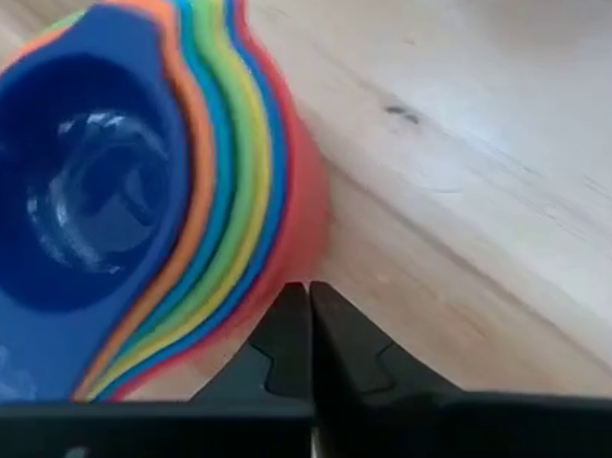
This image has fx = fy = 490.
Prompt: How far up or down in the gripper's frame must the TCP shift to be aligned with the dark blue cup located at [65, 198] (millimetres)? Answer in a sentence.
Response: Shift 24 millimetres up.

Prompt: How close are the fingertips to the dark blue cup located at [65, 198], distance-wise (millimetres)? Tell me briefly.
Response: Roughly 58 millimetres.

